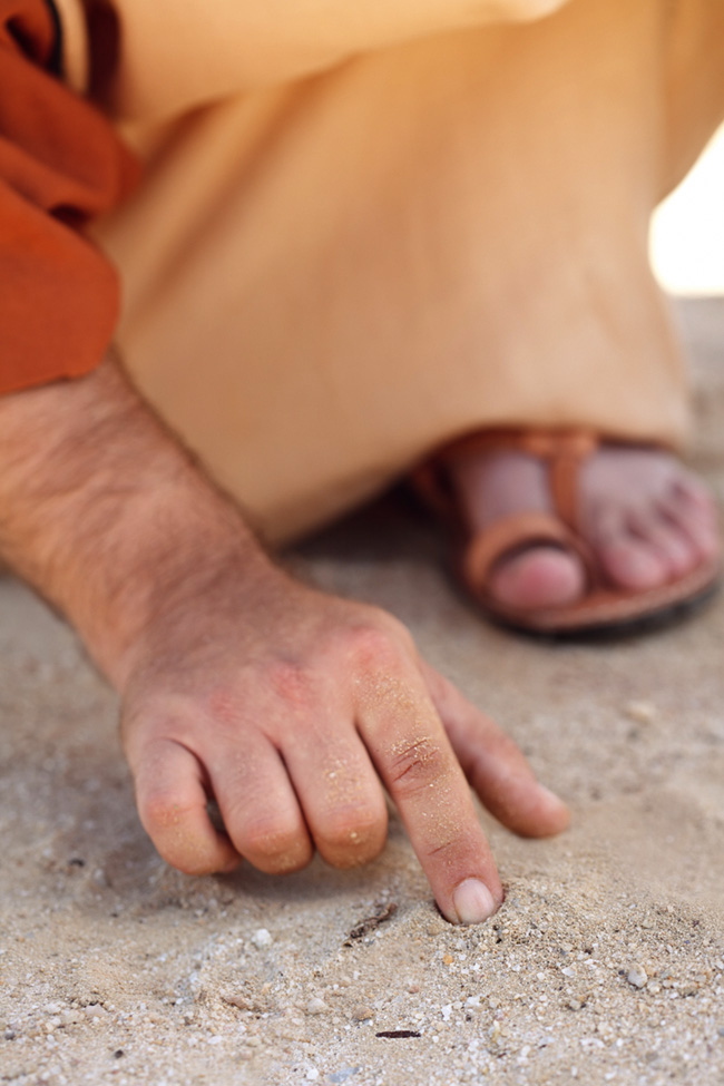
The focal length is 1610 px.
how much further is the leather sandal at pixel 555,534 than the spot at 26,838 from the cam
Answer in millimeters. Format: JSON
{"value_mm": 143}
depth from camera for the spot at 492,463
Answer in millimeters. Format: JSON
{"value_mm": 670}
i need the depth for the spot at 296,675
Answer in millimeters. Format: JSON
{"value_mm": 482}
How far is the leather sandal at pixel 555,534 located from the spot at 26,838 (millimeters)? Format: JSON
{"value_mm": 251}
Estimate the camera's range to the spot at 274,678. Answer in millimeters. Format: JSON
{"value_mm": 482}
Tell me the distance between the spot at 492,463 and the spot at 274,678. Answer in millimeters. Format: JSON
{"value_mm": 217}
